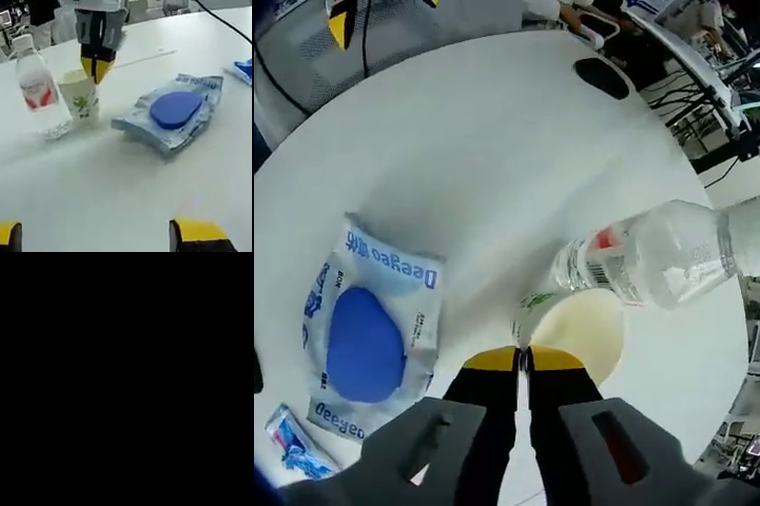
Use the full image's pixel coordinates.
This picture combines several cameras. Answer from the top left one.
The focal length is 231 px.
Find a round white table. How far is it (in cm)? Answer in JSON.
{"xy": [99, 212], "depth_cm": 24.3}
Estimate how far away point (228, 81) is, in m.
0.417
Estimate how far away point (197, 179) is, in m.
0.244
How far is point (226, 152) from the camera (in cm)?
26.6
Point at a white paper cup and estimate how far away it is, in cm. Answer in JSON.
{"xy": [80, 95], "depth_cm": 36.9}
